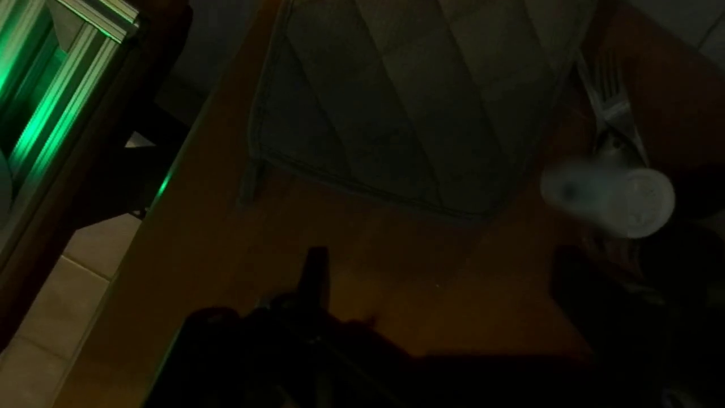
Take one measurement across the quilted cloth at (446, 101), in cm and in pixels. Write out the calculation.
Actual span: about 21.8 cm
Opposite edges: (259, 83), (549, 111)
Apparent span = sqrt((549 - 259)^2 + (111 - 83)^2) = 291 px
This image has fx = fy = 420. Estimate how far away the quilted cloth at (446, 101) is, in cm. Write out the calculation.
Depth = focal length * actual span / apparent span = 420 * 21.8 / 291 = 31.5 cm
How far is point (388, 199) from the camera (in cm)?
32.6
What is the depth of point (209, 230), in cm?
32.7
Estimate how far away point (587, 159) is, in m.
0.322
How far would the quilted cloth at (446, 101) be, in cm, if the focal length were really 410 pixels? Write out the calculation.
Depth = focal length * actual span / apparent span = 410 * 21.8 / 291 = 30.7 cm
